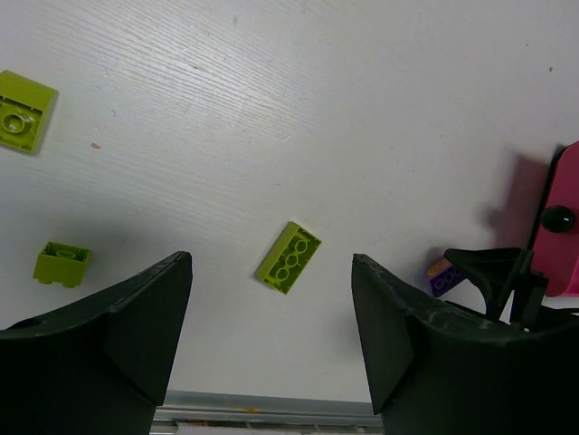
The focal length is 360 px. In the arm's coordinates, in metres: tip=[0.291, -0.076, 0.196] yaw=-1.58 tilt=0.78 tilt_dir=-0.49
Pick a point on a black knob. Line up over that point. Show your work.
Black knob: pixel (557, 219)
Spot straight below the gripper: (191, 200)
Gap right in the picture ≈ 0.368 m
Gap up in the picture ≈ -0.030 m
Picture right, in the arm's axes = (cos(yaw), sin(yaw)) = (cos(-1.58), sin(-1.58)) = (-0.009, -1.000)
Picture up, in the arm's axes = (-sin(yaw), cos(yaw)) = (1.000, -0.009)
Move = gap right · picture right + gap up · picture up = 0.368 · (-0.009, -1.000) + (-0.030) · (1.000, -0.009) = (-0.033, -0.368) m
New position = tip + move = (0.291, -0.076) + (-0.033, -0.368) = (0.258, -0.444) m
Length of the move = √((-0.033)² + (-0.368)²) = 0.369 m
Already lined up (within 0.02 m)? 0.369 ≥ 0.02, so no
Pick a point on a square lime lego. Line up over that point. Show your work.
Square lime lego: pixel (61, 263)
Spot straight below the gripper: (191, 200)
Gap right in the picture ≈ -0.102 m
Gap up in the picture ≈ -0.037 m
Picture right, in the arm's axes = (cos(yaw), sin(yaw)) = (cos(-1.58), sin(-1.58)) = (-0.009, -1.000)
Picture up, in the arm's axes = (-sin(yaw), cos(yaw)) = (1.000, -0.009)
Move = gap right · picture right + gap up · picture up = -0.102 · (-0.009, -1.000) + (-0.037) · (1.000, -0.009) = (-0.036, 0.102) m
New position = tip + move = (0.291, -0.076) + (-0.036, 0.102) = (0.255, 0.026) m
Length of the move = √((-0.036)² + 0.102²) = 0.108 m
Already lined up (within 0.02 m)? 0.108 ≥ 0.02, so no
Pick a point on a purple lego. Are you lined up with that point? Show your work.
Purple lego: pixel (443, 275)
Spot straight below the gripper: (191, 200)
Gap right in the picture ≈ 0.289 m
Gap up in the picture ≈ -0.106 m
Picture right, in the arm's axes = (cos(yaw), sin(yaw)) = (cos(-1.58), sin(-1.58)) = (-0.009, -1.000)
Picture up, in the arm's axes = (-sin(yaw), cos(yaw)) = (1.000, -0.009)
Move = gap right · picture right + gap up · picture up = 0.289 · (-0.009, -1.000) + (-0.106) · (1.000, -0.009) = (-0.109, -0.288) m
New position = tip + move = (0.291, -0.076) + (-0.109, -0.288) = (0.182, -0.364) m
Length of the move = √((-0.109)² + (-0.288)²) = 0.308 m
Lined up (within 0.02 m)? 0.308 ≥ 0.02, so no
